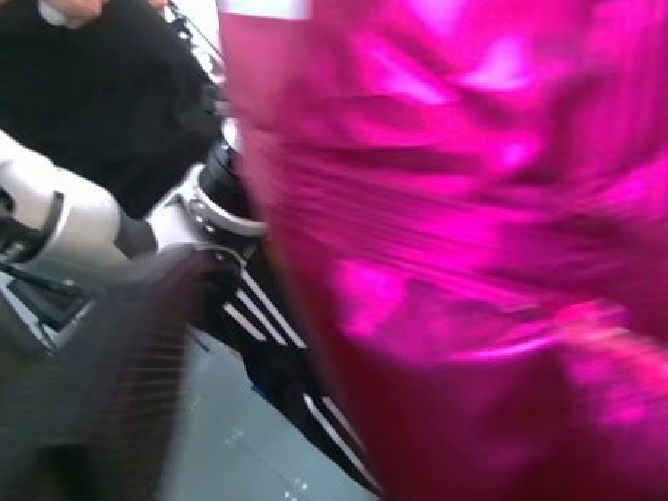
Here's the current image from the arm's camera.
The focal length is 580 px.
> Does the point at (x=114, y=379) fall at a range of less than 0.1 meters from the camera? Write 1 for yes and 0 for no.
1
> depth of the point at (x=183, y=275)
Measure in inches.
3.6 inches.
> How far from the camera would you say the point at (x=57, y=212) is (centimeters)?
The point at (x=57, y=212) sits about 31.1 centimeters away.
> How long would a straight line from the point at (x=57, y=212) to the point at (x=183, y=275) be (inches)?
Looks like 10.1 inches.
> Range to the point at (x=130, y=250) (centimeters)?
The depth is 36.2 centimeters.
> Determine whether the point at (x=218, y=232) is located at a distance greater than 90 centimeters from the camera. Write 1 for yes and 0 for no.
0
